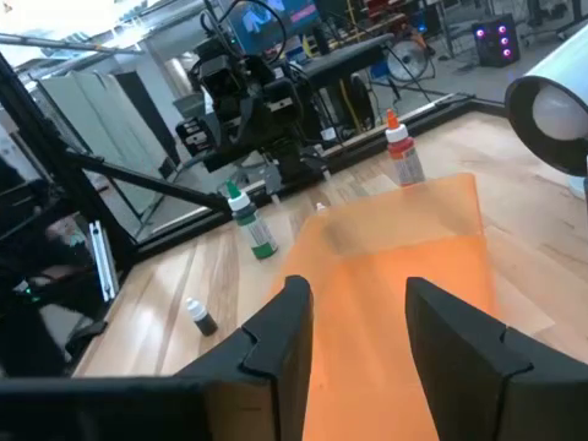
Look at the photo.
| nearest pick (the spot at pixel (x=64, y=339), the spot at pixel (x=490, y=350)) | The spot at pixel (x=490, y=350). |
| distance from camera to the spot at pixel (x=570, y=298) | 29.1cm. |
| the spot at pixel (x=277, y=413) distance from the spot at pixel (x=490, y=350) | 3.6cm. |
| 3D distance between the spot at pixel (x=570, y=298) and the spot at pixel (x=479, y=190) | 21.9cm. |
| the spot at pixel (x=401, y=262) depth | 42.7cm. |
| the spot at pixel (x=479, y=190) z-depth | 48.6cm. |
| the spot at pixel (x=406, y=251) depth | 44.1cm. |
